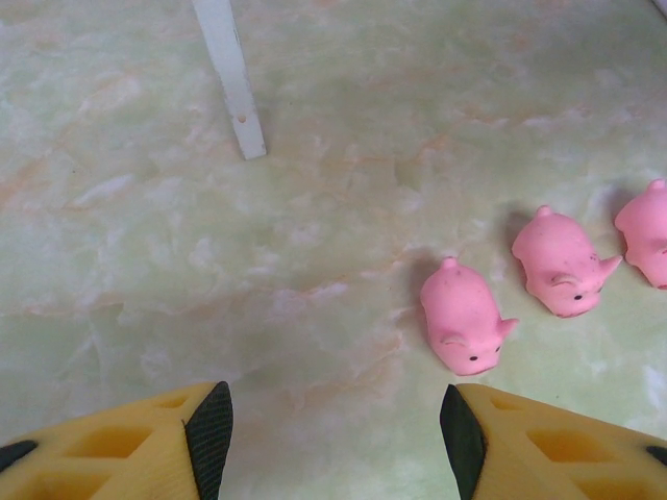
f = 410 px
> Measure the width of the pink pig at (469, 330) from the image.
I'd put it at 1.7 inches.
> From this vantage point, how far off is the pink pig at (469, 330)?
It's about 6.4 inches away.
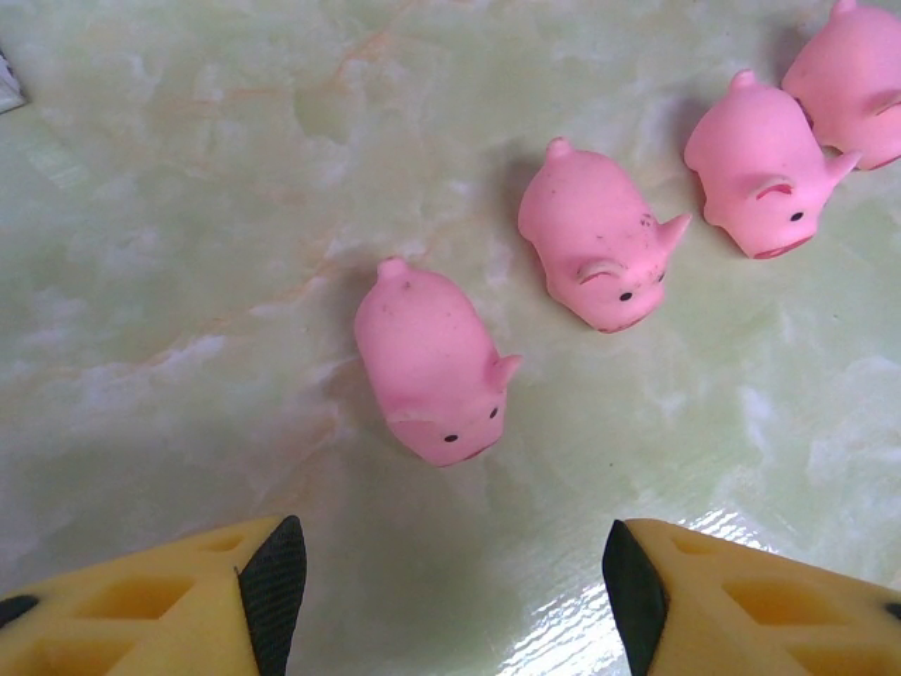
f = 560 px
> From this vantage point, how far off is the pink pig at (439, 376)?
It's about 4.7 inches away.
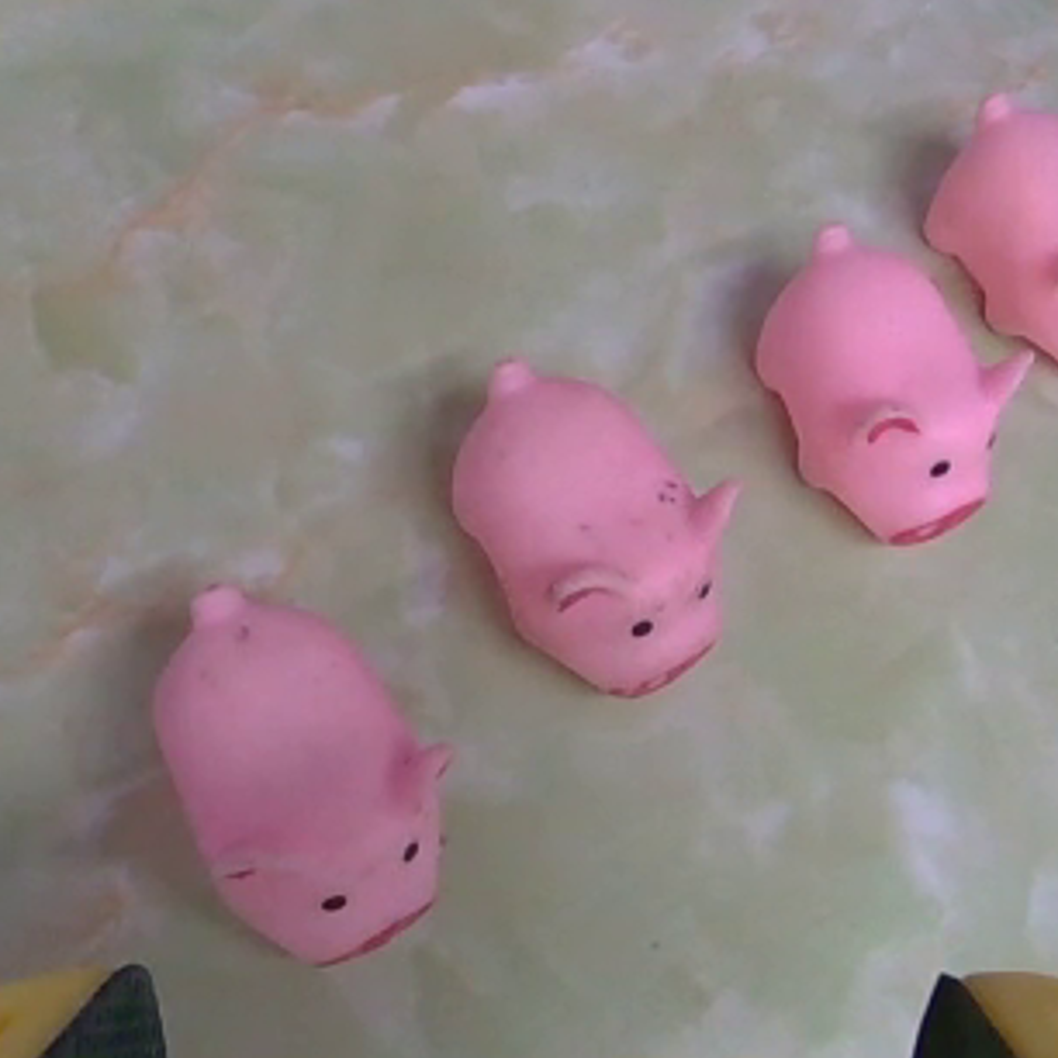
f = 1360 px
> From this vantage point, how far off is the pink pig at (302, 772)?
It's about 6.5 inches away.
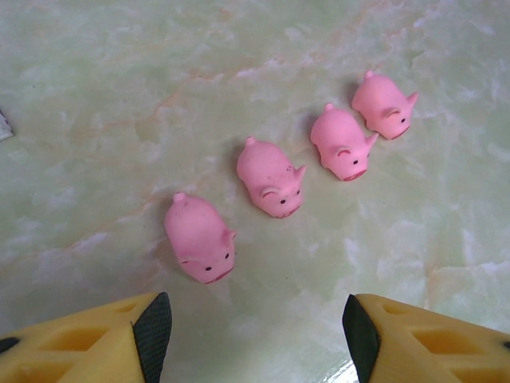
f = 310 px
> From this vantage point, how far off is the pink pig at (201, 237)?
It's about 6.2 inches away.
